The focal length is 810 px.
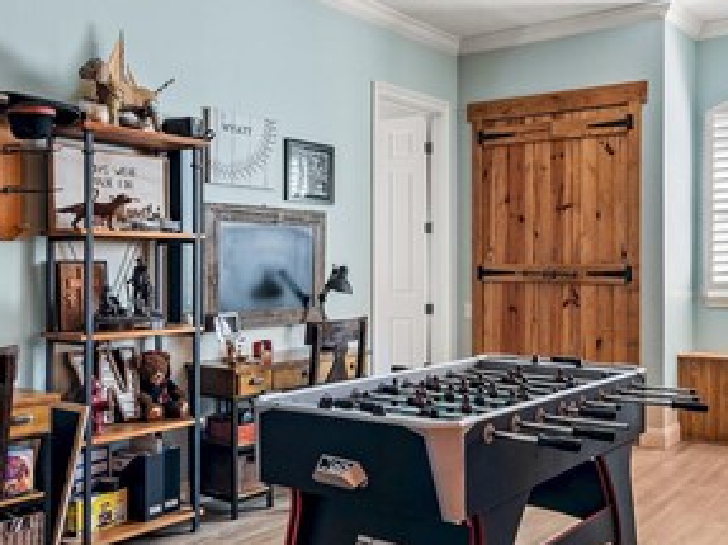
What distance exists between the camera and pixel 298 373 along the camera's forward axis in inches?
177

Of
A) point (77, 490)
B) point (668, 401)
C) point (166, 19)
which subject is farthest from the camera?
point (166, 19)

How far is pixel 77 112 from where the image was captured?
11.3 feet

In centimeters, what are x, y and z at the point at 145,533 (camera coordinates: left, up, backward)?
(97, -117, -376)

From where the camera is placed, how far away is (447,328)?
6.32m

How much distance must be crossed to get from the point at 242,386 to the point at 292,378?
0.42 meters

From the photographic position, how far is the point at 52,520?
3379mm

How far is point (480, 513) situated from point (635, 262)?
381 cm

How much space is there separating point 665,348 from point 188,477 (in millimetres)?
3235

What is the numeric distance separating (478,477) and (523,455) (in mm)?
238

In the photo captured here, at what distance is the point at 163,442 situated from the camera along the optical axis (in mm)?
4033

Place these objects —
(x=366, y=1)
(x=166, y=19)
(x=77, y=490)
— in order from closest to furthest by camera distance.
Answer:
(x=77, y=490) < (x=166, y=19) < (x=366, y=1)

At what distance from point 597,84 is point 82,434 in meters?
4.14

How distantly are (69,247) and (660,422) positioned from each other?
12.9ft

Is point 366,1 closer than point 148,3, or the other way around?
point 148,3

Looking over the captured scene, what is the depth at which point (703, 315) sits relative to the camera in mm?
5851

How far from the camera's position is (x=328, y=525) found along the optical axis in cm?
250

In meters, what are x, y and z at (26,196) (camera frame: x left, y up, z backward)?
(1.46, 0.34, -3.67)

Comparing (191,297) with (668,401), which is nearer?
(668,401)

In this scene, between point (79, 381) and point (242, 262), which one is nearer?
point (79, 381)

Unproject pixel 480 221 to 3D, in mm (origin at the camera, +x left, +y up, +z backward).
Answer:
(-933, 404, -6294)

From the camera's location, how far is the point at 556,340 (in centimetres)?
587

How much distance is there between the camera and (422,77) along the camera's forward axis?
19.9 ft
